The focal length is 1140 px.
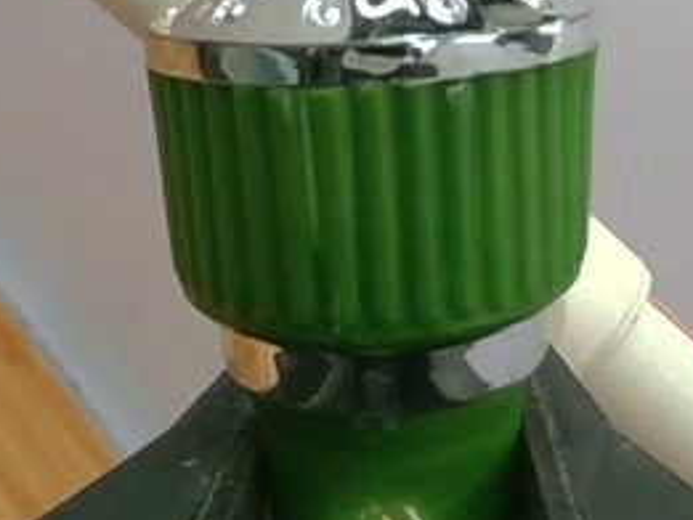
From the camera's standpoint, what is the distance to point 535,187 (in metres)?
0.098

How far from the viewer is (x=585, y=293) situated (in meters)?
0.192

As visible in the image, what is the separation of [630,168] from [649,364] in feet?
1.440

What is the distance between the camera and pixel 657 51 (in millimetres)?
614

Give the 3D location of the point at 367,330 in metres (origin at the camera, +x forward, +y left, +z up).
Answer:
(0.098, -0.002, -0.006)

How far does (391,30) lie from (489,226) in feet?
0.061

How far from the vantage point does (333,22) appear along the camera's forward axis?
0.092 metres

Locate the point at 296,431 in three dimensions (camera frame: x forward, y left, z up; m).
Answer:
(0.106, 0.004, -0.016)

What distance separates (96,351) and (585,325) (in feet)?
2.023

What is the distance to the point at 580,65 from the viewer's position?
0.325 feet

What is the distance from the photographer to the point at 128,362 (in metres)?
0.767

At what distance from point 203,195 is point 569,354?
0.357ft

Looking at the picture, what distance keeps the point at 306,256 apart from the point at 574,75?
0.028 metres

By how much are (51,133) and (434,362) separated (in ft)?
2.380

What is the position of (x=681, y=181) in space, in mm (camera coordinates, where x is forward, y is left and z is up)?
(609, -182, 43)

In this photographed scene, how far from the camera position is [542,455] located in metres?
0.103

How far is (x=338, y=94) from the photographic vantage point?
9.0 cm

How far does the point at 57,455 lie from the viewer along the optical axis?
0.700 m
